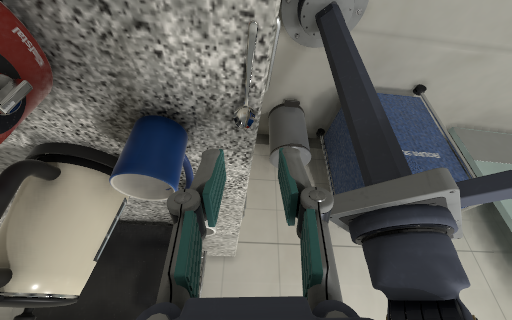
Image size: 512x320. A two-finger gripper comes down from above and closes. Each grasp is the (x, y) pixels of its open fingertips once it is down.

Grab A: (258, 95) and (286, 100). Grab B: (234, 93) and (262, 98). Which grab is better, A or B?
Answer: B

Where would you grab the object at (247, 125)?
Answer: [[235, 92], [258, 93]]

